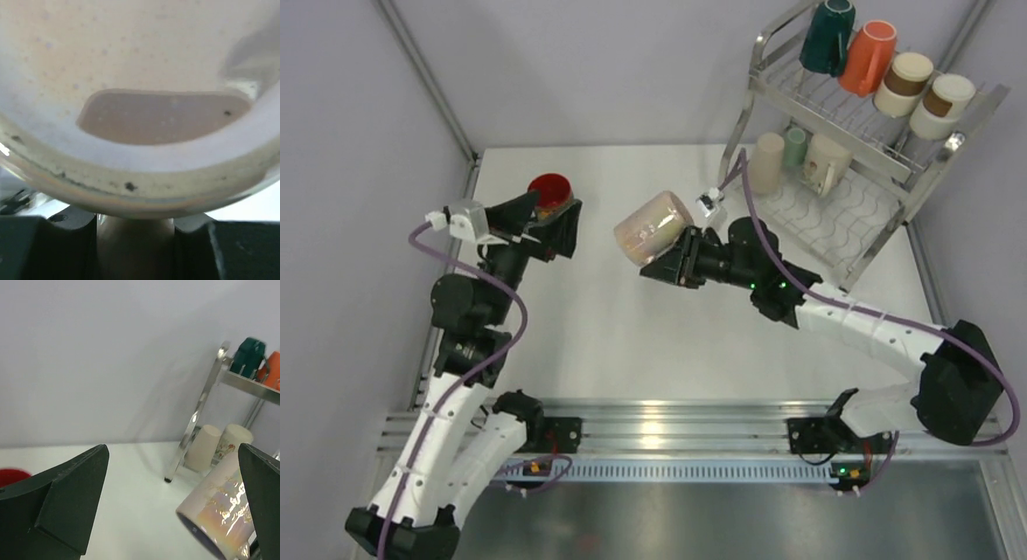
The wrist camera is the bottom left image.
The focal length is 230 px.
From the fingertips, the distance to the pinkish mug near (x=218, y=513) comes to 143 millimetres.
